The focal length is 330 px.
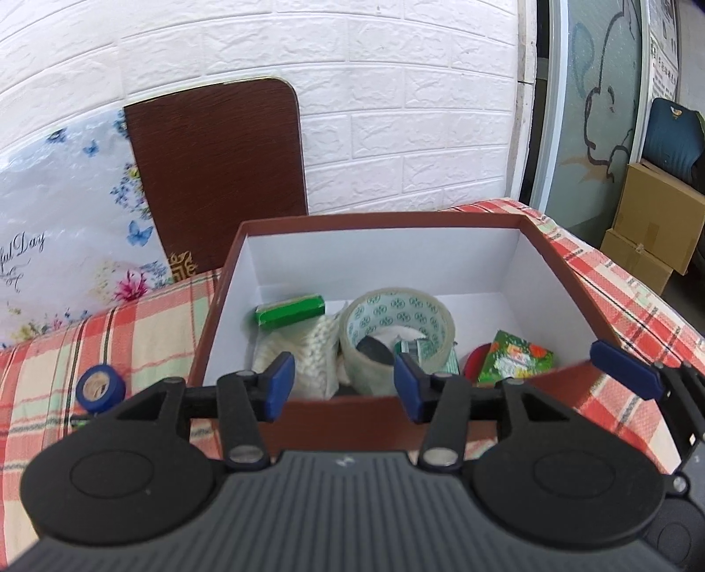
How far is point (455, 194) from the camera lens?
23.06 inches

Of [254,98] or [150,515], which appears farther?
[254,98]

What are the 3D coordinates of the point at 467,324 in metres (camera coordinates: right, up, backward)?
(0.127, -0.042, -0.317)

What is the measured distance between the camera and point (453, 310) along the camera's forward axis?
1.095 ft

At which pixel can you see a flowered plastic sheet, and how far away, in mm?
(66, 220), 283 mm

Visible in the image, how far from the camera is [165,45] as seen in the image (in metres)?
0.258

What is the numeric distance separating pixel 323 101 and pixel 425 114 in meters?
0.178

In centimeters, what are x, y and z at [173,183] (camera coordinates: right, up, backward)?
(-19.8, 11.7, -33.7)

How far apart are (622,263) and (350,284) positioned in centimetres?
113.4

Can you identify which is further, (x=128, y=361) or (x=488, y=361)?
(x=128, y=361)

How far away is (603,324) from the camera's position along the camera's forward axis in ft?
0.579

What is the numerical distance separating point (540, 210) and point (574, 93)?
330 mm

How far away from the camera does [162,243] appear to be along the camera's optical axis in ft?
1.197

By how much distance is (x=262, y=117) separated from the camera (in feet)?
1.137

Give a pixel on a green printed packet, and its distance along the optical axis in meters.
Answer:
[516, 359], 0.237 meters

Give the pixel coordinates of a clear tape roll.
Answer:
[397, 326]

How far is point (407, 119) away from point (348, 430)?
45.2 centimetres

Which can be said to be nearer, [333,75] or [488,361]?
[488,361]

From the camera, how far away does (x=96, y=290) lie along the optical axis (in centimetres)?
34.4

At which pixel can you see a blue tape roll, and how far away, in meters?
[100,387], 0.239 meters

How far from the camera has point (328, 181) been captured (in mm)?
458

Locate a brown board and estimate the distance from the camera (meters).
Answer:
(216,176), 0.358 meters
